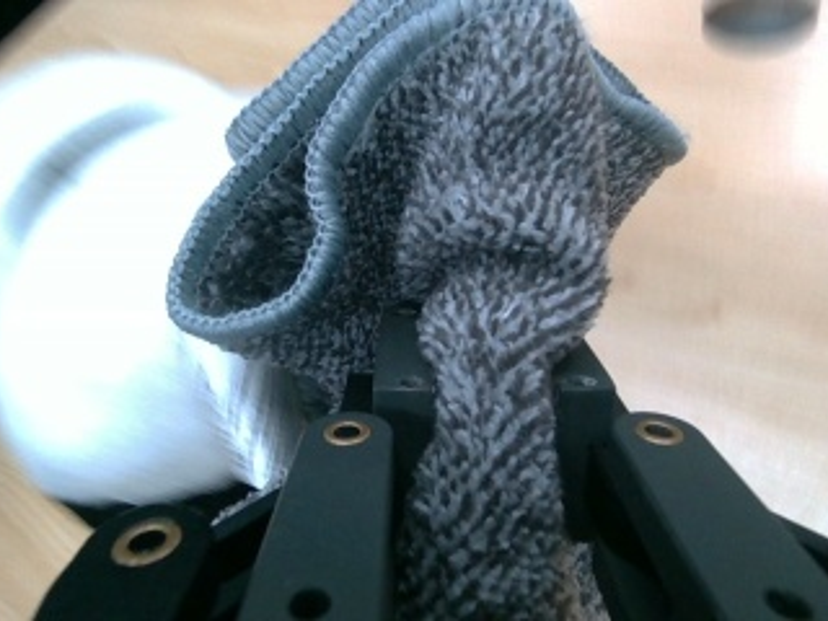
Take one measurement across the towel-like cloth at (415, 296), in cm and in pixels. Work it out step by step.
Real size ≈ 6.5 cm
Endpoints: (179, 254), (589, 328)
Apparent size = √((589 - 179)² + (328 - 254)²) = 417 px
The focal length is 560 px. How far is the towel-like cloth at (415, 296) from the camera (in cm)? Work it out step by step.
Distance = focal length × real size / apparent size = 560 × 6.5 / 417 = 8.7 cm
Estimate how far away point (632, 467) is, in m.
0.07
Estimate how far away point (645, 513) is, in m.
0.06
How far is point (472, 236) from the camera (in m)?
0.08
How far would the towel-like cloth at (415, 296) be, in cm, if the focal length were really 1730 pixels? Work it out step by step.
Distance = focal length × real size / apparent size = 1730 × 6.5 / 417 = 27.0 cm
